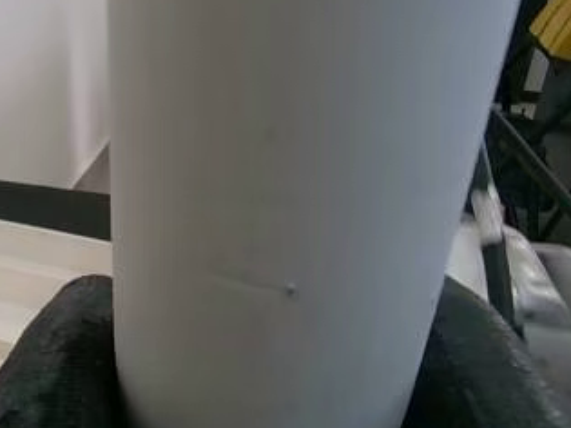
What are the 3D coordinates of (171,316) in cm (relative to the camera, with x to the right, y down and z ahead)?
(-1.0, 0.9, 6.1)

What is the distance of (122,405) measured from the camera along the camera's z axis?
72 millimetres

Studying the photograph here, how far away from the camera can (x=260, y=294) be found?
58 mm

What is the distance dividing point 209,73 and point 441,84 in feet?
0.057

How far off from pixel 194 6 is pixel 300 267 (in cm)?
2.1

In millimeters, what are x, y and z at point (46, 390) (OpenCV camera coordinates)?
(-22, 16, 65)

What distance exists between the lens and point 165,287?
6.0cm

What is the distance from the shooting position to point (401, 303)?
0.201 feet

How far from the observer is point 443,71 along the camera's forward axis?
0.057m

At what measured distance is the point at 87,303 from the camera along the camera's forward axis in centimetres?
7.8

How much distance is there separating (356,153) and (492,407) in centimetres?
2.6

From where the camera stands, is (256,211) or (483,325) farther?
(483,325)

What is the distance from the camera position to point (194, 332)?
0.060 meters

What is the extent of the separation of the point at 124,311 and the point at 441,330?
3.1 cm

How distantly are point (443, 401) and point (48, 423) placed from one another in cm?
3.5

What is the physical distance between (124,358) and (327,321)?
21mm

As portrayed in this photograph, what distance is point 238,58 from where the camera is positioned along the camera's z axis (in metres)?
0.055

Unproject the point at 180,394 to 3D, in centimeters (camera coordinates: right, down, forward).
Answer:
(-0.9, 1.6, 6.4)

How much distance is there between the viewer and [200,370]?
0.062m
